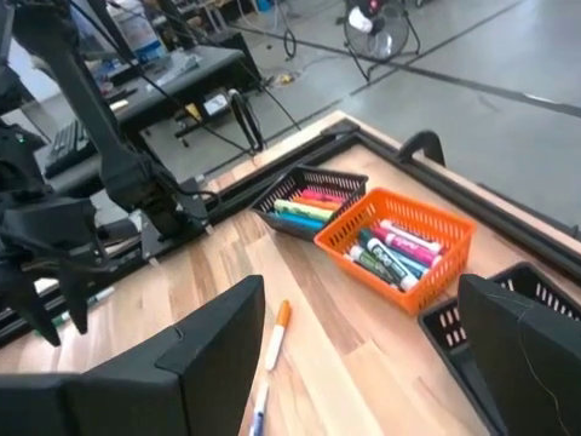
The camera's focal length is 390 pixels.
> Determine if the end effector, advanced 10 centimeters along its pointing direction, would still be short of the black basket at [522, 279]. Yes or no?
Yes
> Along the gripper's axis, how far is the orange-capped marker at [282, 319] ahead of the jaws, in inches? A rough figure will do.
About 11 inches.
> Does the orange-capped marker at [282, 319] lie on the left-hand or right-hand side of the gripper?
I'm going with left.
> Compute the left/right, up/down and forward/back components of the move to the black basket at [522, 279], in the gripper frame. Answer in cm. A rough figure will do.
Go 16 centimeters to the right, 12 centimeters down and 21 centimeters forward.
